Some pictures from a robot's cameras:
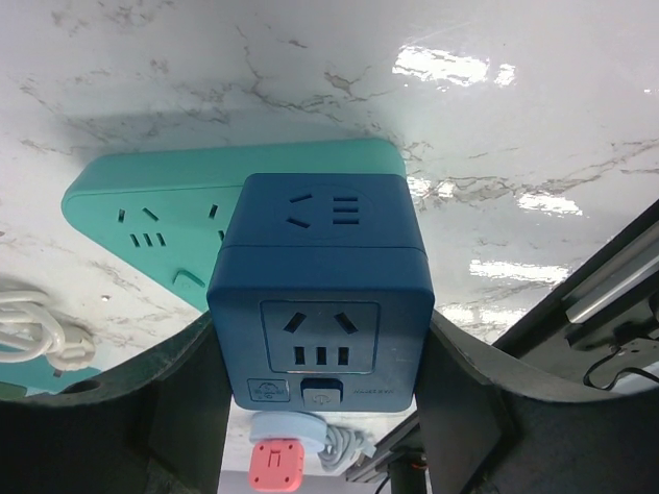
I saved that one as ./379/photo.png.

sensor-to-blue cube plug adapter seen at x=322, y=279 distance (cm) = 10.2
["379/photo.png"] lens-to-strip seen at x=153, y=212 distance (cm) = 17.0
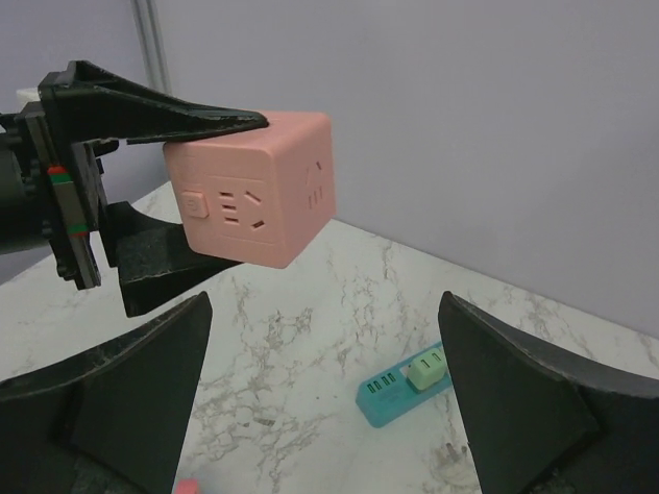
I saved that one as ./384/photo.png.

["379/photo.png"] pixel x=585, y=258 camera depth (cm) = 24.9
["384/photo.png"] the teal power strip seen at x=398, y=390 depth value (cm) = 49.8
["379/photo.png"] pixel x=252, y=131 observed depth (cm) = 18.0
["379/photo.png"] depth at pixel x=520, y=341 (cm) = 35.7
